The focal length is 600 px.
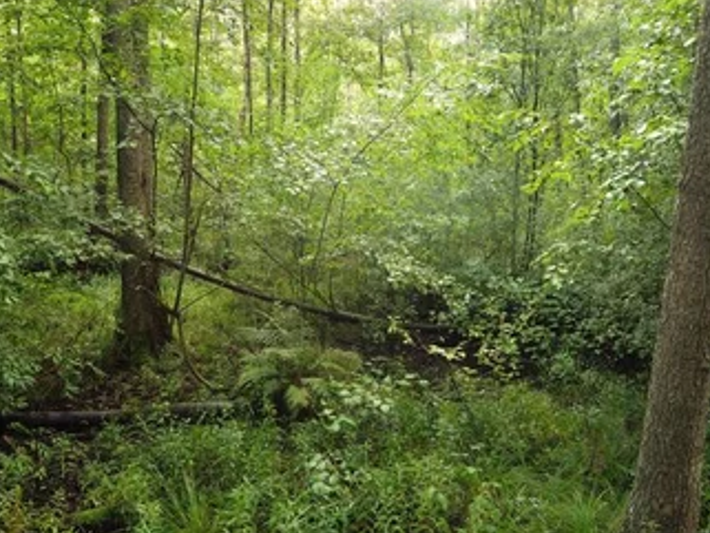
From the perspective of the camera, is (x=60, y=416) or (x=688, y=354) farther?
(x=60, y=416)

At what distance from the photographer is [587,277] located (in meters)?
6.87

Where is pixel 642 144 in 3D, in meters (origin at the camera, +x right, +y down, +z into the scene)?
(2.47, -1.04, 4.92)

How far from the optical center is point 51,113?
32.2 feet

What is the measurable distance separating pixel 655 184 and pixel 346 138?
417cm

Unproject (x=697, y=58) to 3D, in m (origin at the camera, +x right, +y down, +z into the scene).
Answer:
(2.17, -1.31, 3.58)

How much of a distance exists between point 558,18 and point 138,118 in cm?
728

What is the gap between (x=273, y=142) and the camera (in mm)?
7306

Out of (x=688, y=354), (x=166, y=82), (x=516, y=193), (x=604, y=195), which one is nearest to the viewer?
(x=688, y=354)

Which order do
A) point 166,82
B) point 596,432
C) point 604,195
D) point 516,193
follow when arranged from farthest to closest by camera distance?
point 516,193
point 166,82
point 596,432
point 604,195

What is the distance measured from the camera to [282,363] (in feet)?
23.6

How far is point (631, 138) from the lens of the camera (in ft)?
16.5

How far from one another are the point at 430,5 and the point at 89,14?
987 cm

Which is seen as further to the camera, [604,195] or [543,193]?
[543,193]

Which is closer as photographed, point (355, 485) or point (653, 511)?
point (653, 511)

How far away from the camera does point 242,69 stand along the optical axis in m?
13.8

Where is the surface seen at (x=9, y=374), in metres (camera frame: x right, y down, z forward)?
(-2.91, 0.92, 5.44)

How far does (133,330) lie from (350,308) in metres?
3.51

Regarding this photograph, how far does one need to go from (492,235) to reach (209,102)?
5.19 metres

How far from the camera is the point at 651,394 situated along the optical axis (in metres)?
3.96

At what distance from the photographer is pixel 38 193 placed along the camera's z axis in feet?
20.2

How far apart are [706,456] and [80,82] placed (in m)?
7.77

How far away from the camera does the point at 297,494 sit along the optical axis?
4977 millimetres
